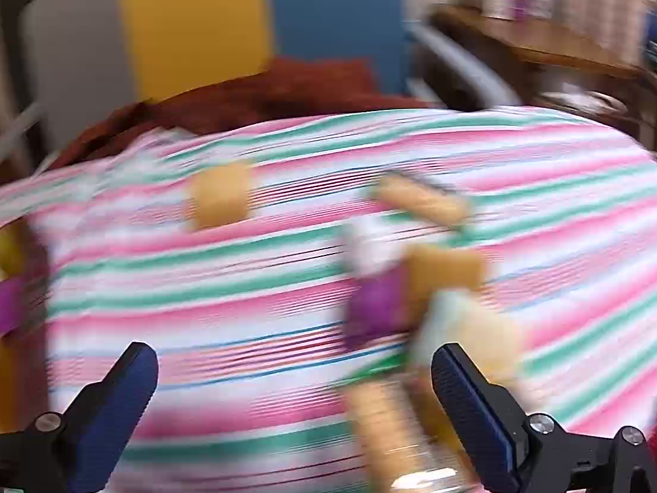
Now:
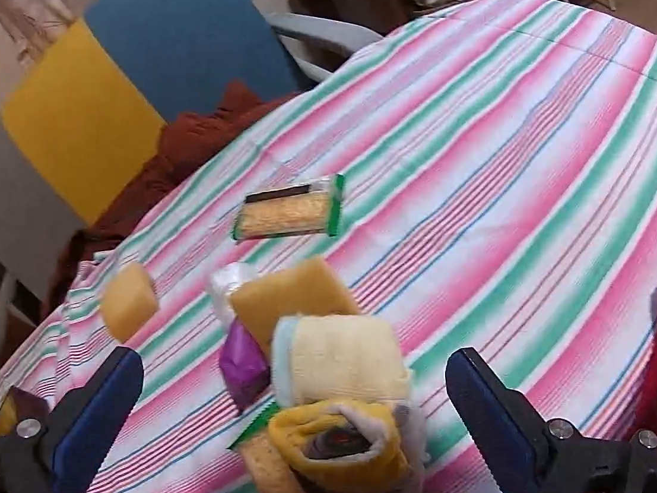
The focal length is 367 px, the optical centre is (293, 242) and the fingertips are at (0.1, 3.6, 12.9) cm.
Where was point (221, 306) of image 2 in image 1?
[356, 248]
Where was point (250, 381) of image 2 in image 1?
[382, 328]
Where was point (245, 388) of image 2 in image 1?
[370, 332]
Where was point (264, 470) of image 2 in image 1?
[373, 417]
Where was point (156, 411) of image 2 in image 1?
[228, 316]
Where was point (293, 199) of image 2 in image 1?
[431, 191]
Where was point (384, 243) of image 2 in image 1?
[504, 268]
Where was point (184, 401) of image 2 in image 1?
[271, 319]
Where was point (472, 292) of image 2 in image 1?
[558, 336]
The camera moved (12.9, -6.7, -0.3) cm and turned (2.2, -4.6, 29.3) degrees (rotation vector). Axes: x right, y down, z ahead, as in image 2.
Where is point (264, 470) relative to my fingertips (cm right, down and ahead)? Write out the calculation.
Same point in image 1: (373, 417)
Lens distortion: too large to triangulate
Estimated depth ≈ 18.8 cm
Right of the camera ≈ -1.7 cm
Down from the camera ≈ 13.7 cm
Offset = (right, down, depth) − fingertips = (-1.7, 13.7, 18.8) − (0.1, 3.6, 12.9) = (-1.8, 10.1, 5.9) cm
Is that point where the fingertips would close? no
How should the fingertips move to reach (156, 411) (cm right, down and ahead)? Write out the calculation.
Same point in image 1: (228, 316)
Lens distortion: too large to triangulate
Estimated depth ≈ 28.5 cm
Right of the camera ≈ -12.2 cm
Down from the camera ≈ 15.1 cm
Offset = (right, down, depth) − fingertips = (-12.2, 15.1, 28.5) − (0.1, 3.6, 12.9) = (-12.3, 11.5, 15.6) cm
Is that point where the fingertips would close? no
